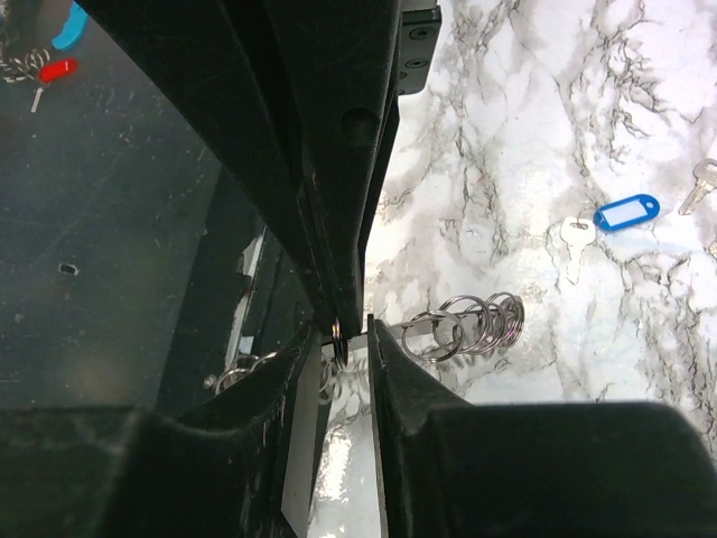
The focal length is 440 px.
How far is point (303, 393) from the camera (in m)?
0.111
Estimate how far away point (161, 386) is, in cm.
37.4
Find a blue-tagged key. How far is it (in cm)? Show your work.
Position in the image: (641, 207)
Opposite edges: (594, 223), (657, 202)
Apparent span = √((657 − 594)² + (223 − 202)²) = 66 px
Physical span ≈ 5.0 cm
Depth = focal length × physical span / apparent span = 440 × 5.0 / 66 = 33.3 cm
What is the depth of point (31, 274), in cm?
43.4
